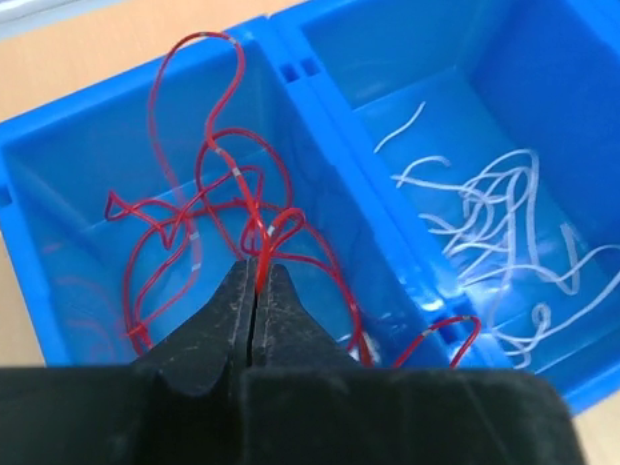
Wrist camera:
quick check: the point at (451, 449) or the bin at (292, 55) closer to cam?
I'd say the point at (451, 449).
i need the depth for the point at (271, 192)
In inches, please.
The camera is 13.1 in from the point at (271, 192).
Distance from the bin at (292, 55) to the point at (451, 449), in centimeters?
The distance is about 23.4 cm.
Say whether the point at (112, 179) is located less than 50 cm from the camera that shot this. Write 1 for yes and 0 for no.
1
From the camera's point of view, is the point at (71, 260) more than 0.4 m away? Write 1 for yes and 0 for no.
0
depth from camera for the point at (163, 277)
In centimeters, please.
Approximately 31.7 cm.
